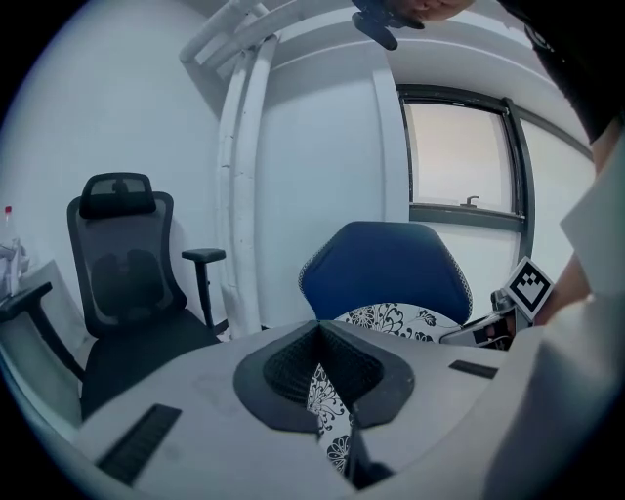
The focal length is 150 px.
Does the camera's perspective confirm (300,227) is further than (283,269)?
No

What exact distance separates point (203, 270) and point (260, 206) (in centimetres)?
47.9

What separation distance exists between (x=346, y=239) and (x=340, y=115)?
1.950 ft

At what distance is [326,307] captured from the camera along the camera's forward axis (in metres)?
0.44

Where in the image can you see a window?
[459, 161]

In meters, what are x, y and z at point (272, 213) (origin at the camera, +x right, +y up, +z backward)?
(-0.222, 0.195, -0.751)

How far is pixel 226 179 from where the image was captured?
56.1 cm

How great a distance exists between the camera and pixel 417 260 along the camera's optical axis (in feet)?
1.08

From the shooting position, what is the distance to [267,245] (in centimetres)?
80.0

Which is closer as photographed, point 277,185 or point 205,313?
point 205,313

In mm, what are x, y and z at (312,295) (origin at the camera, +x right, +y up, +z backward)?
(-9, -141, -447)

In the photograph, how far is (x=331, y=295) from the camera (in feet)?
1.39

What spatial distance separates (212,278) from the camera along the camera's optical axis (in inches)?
33.21

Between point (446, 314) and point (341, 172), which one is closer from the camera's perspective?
point (446, 314)

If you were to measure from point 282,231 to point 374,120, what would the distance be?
2.219 ft

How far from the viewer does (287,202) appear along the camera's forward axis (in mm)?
707

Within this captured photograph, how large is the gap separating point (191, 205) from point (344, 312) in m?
0.97

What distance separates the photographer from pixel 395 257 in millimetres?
358
